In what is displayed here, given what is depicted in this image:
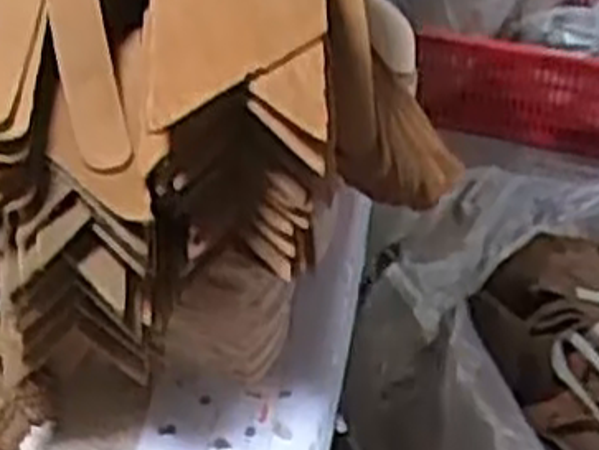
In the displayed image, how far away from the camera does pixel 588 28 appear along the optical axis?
7.166 ft

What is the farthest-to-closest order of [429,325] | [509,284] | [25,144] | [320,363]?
[509,284], [429,325], [320,363], [25,144]

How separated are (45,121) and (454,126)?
1746 mm

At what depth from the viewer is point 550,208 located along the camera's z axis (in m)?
0.843

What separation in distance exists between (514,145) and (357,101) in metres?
1.671

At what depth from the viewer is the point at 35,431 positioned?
0.439 m

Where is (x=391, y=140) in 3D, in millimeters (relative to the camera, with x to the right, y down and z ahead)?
(34, -31, 457)

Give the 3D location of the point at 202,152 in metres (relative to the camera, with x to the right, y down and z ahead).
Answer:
(-0.031, -0.023, 0.383)

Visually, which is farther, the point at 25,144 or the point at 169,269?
the point at 169,269

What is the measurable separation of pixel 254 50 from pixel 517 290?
1.556 ft

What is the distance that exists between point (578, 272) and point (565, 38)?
1417mm

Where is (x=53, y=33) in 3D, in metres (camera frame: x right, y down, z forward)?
(-0.077, -0.060, 0.380)

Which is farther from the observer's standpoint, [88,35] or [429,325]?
[429,325]

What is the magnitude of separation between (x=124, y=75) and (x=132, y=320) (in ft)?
0.260

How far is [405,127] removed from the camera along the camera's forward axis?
1.543ft

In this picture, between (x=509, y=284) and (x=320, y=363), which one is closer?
(x=320, y=363)

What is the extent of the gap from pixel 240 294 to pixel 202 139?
7.8cm

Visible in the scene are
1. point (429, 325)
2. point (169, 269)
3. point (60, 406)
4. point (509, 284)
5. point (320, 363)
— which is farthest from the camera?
point (509, 284)

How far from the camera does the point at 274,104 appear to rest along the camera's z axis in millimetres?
366

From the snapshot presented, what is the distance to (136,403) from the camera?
0.456 metres

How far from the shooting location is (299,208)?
0.394m

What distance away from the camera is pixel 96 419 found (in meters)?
0.452

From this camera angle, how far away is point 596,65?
2.062m
